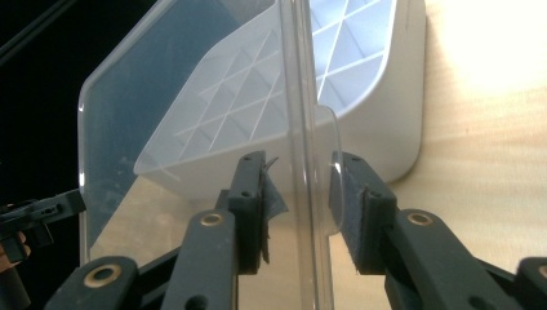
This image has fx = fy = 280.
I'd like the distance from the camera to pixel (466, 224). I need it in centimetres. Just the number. 15.6
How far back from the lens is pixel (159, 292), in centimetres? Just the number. 6.0
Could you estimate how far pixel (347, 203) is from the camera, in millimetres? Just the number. 85
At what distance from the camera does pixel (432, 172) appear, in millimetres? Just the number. 184
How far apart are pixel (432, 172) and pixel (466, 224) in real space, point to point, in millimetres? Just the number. 39
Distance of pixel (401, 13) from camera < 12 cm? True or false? false
